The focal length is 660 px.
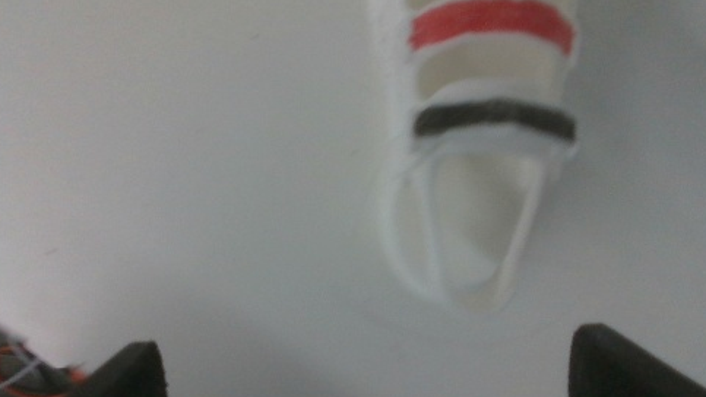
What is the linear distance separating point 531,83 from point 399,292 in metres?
0.092

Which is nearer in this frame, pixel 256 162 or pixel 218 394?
pixel 256 162

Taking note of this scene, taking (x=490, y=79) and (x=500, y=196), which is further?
(x=500, y=196)

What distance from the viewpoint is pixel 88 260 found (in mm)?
215

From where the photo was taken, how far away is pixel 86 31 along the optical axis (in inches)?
7.72

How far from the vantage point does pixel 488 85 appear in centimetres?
16.0

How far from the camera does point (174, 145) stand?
0.207 m

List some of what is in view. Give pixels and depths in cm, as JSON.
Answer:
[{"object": "table", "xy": [104, 140], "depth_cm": 20.5}, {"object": "shoe", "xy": [481, 124], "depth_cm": 15.5}]

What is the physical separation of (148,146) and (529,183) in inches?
4.56

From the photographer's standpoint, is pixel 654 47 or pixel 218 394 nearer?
pixel 654 47

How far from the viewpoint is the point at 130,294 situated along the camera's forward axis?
0.219m

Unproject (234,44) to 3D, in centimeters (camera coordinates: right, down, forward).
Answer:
(-3.6, -4.6, 20.0)

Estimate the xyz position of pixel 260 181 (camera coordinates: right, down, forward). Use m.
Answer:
(-0.030, -0.005, 0.212)

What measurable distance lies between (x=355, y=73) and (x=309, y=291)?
0.243 feet

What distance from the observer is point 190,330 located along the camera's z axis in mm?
224

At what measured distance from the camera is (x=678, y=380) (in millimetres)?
95

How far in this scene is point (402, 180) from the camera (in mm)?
202

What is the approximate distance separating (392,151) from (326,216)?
0.105 feet
